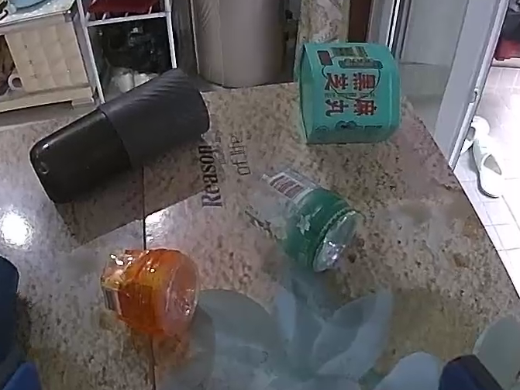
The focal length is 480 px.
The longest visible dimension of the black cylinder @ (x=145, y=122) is 177 mm.
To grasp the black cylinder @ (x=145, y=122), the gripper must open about 69 mm.
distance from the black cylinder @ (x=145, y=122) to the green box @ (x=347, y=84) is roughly 198 mm
